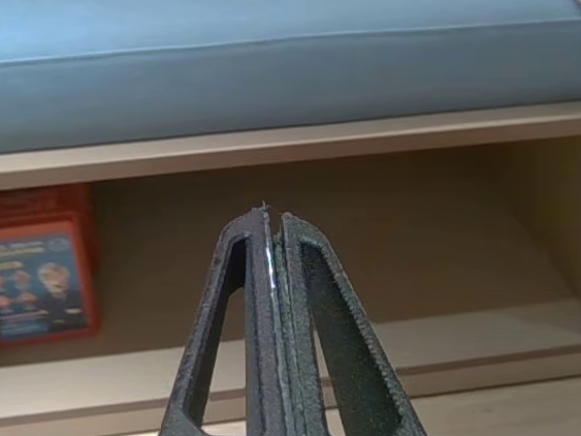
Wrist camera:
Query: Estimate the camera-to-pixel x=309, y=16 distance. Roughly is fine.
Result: 55 cm
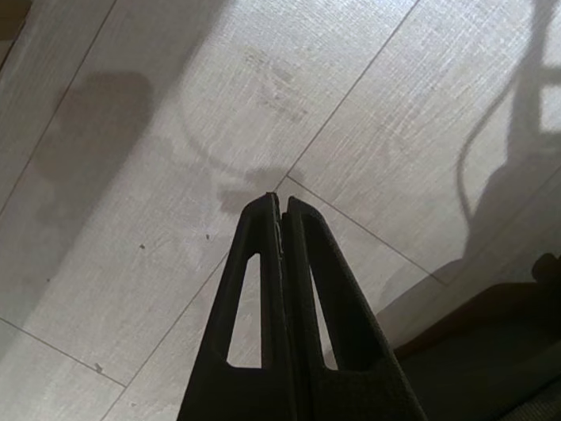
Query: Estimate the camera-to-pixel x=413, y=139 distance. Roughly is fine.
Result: 46 cm
